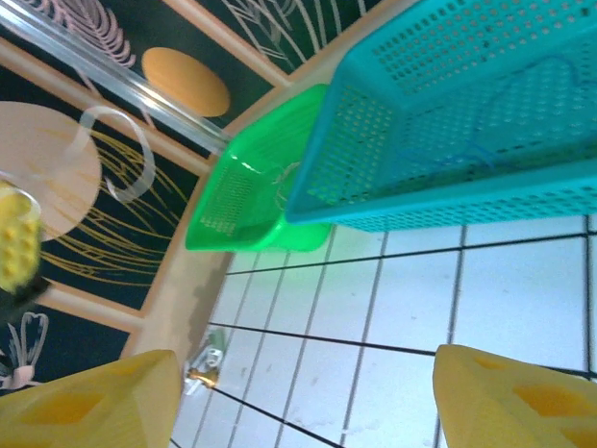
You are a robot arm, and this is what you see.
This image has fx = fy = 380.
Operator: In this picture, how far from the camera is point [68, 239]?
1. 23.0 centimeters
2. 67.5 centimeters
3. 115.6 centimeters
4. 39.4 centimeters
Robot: 2
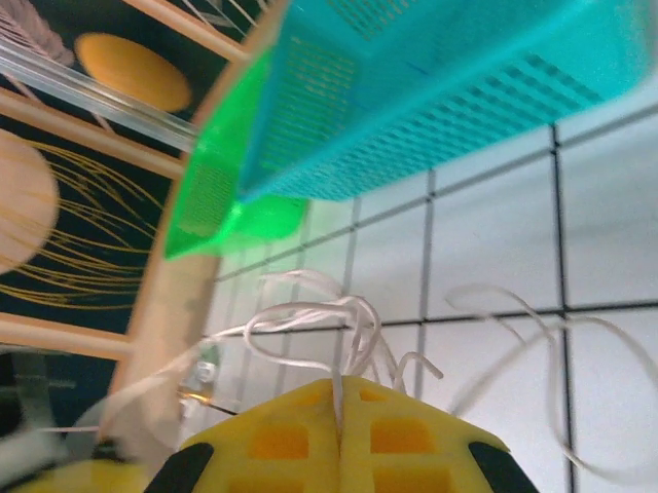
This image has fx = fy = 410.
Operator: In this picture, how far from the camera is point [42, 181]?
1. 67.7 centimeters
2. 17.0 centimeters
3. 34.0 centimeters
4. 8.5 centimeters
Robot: 1
